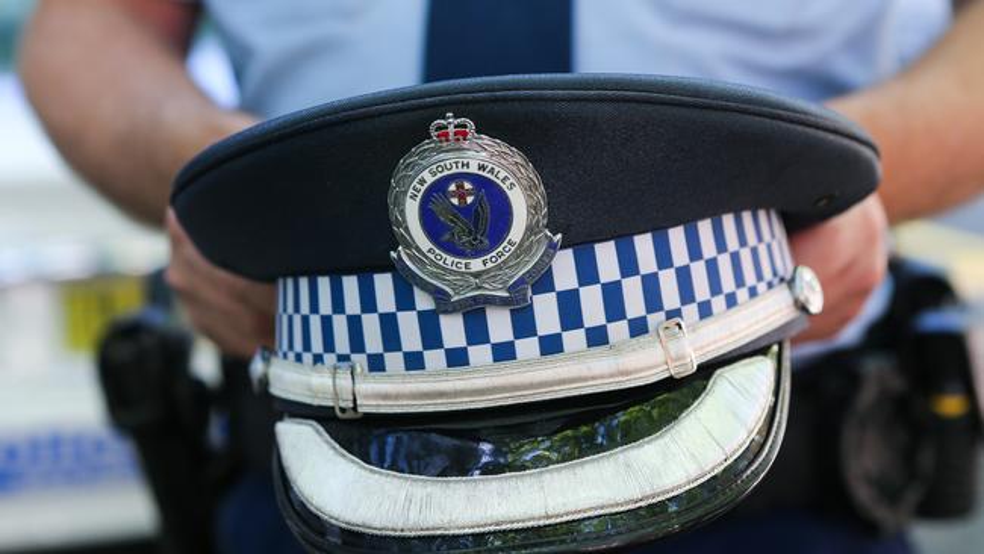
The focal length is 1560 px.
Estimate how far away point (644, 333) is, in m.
0.551
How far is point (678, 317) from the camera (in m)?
0.556
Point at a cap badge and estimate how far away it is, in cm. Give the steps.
Position in the image: (470, 218)
Edges: (435, 121), (500, 305)
Span in pixels = sqrt((500 - 435)^2 + (305 - 121)^2) = 195 px
Physical span: about 6.6 cm
Depth = focal length * physical span / span in pixels = 1560 * 6.6 / 195 = 52.8 cm
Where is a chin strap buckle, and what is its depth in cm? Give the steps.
Position in the image: (677, 347)
Edges: (668, 320), (685, 376)
Span in pixels = sqrt((685 - 668)^2 + (376 - 320)^2) = 59 px
Physical span: about 2.0 cm
Depth = focal length * physical span / span in pixels = 1560 * 2.0 / 59 = 52.9 cm
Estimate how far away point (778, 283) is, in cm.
58.4
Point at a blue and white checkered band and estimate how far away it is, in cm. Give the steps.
Position in the image: (557, 301)
Edges: (280, 342), (789, 261)
Span in pixels = sqrt((789 - 280)^2 + (342 - 261)^2) = 515 px
Physical span: about 18.3 cm
Depth = focal length * physical span / span in pixels = 1560 * 18.3 / 515 = 55.4 cm
